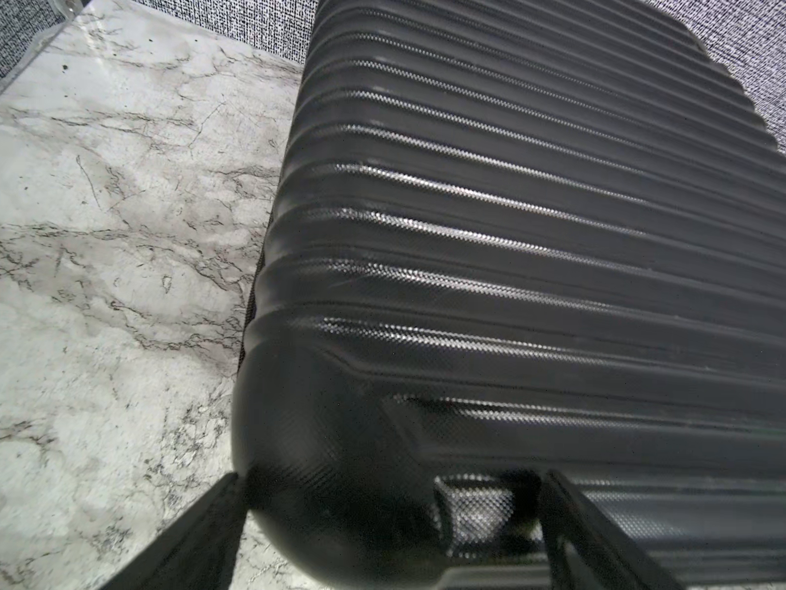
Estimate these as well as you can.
How far left/right must the TCP travel to sit in line with the suitcase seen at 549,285? A rough figure will do. right 66 mm
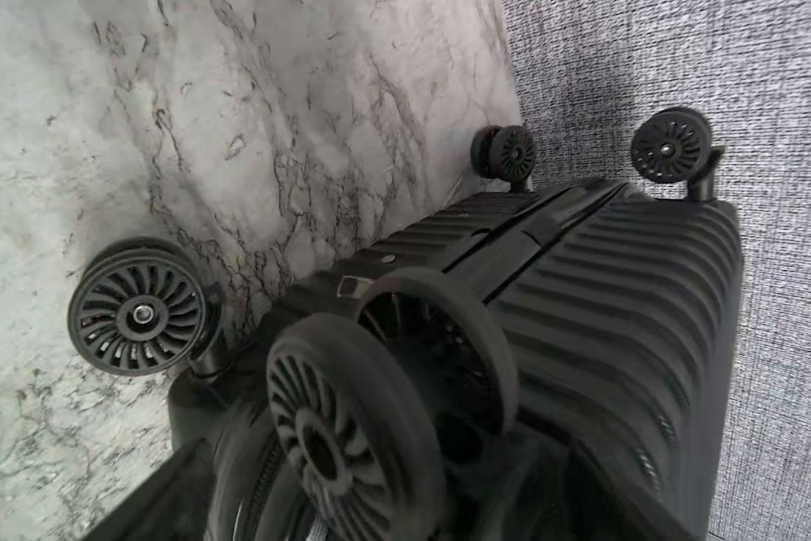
How far left/right must the TCP travel to sit in line with the wheel seen at 670,149? A rough figure will do. right 229 mm
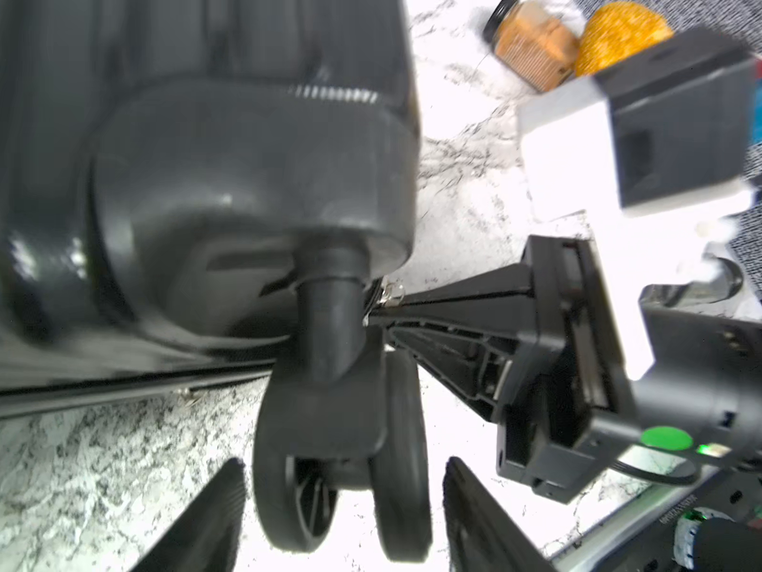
How far left/right must the TCP travel to sit in line with the wheel seen at 295,497? A rough figure will do. left 10 mm
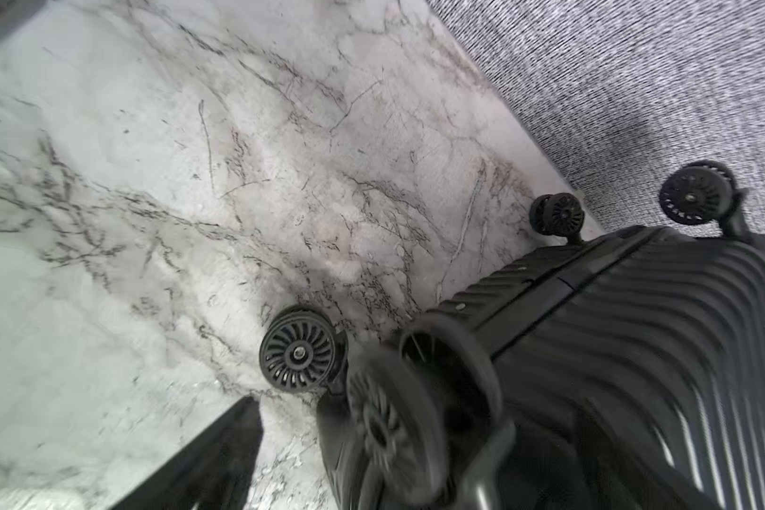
How far left/right must the TCP travel to sit in line with the wheel seen at 395,412? A rough figure will do. left 5 mm
